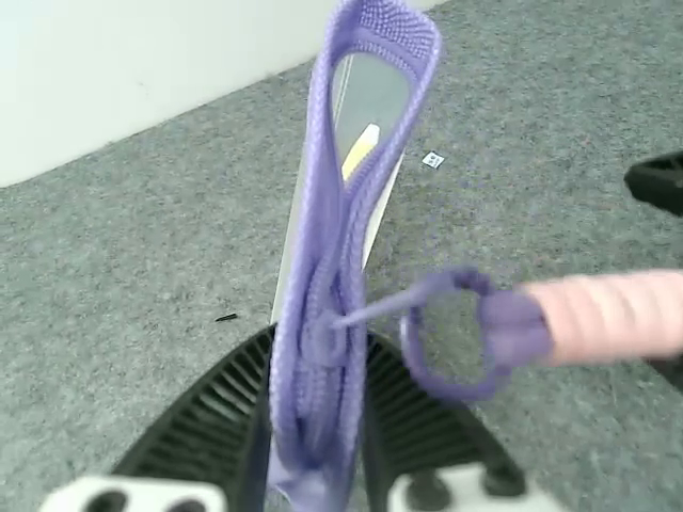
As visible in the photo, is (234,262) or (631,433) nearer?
(631,433)

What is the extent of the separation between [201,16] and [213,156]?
134 millimetres

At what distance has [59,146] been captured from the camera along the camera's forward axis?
1.270 ft

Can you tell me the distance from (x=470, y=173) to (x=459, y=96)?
76 millimetres

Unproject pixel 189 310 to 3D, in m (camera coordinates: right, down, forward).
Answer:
(-0.093, 0.033, 0.301)

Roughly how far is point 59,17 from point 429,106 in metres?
0.294

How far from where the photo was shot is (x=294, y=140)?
0.366 m

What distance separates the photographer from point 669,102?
35.1 cm

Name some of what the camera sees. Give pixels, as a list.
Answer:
- yellow pen (361, 150)

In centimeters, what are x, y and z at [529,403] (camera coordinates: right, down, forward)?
(10.1, 7.7, 25.6)

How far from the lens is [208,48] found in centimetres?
41.5

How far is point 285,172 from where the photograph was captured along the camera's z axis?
35.0 centimetres

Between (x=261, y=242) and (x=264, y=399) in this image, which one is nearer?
(x=264, y=399)

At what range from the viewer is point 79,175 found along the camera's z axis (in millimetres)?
366

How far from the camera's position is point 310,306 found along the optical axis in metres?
0.104

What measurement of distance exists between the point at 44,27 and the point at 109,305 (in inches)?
9.21

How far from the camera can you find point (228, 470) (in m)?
0.080

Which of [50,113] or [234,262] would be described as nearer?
[234,262]
